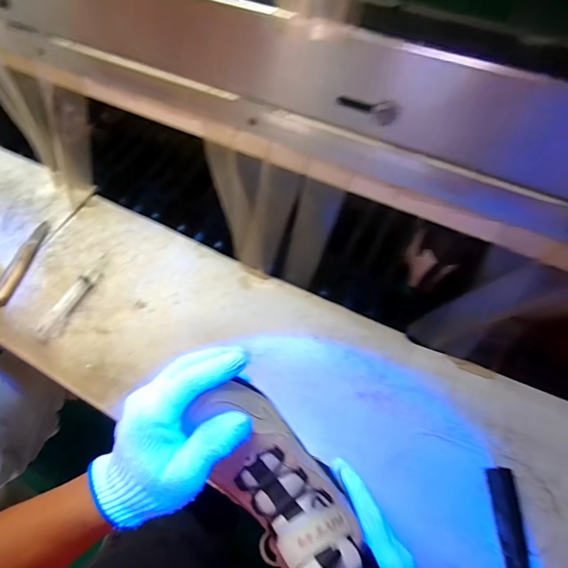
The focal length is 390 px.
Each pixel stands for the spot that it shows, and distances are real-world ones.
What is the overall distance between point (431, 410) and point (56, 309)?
53.4cm

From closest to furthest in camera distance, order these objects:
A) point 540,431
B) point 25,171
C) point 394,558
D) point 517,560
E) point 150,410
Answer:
point 150,410
point 394,558
point 517,560
point 540,431
point 25,171

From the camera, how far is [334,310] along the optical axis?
1.924 ft

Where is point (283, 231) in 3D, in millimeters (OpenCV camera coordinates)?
(-6, -64, 550)

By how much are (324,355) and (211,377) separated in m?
0.269

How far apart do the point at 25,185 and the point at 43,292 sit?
0.257m

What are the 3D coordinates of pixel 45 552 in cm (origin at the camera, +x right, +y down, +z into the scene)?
(-20.3, 22.9, 27.9)

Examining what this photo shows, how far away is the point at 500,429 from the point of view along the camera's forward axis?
50.0cm

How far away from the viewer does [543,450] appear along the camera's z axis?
0.493 metres

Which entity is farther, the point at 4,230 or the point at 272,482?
the point at 4,230

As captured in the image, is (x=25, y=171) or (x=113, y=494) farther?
(x=25, y=171)

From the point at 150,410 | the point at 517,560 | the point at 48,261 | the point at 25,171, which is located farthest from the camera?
the point at 25,171

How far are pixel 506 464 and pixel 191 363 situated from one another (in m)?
0.397

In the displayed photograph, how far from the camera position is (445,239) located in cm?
59.5

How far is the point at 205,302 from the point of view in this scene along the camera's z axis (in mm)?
575

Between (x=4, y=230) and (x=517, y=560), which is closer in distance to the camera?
(x=517, y=560)

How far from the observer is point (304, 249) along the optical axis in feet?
1.826

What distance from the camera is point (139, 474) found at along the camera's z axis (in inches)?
10.75

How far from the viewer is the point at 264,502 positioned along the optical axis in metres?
0.300

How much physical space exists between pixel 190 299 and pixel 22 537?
36.6cm

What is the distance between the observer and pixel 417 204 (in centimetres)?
42.7

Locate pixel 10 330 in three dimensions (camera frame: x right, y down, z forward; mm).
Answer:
(-406, 67, 527)

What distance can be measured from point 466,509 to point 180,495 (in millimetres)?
340
